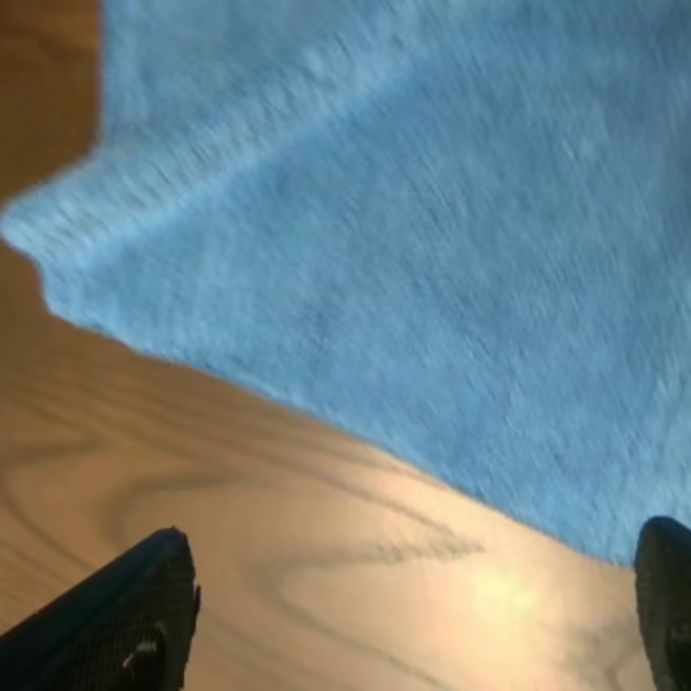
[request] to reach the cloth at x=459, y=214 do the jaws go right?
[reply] Yes.
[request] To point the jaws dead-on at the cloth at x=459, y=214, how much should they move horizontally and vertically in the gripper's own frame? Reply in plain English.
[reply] Aligning the claw with the cloth at x=459, y=214 in the gripper's frame takes 19 millimetres right and 23 millimetres up.
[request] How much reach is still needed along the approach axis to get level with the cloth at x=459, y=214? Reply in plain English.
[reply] The forward offset of the cloth at x=459, y=214 from the gripper's fingertips along the gripper's pointing direction is 137 millimetres.
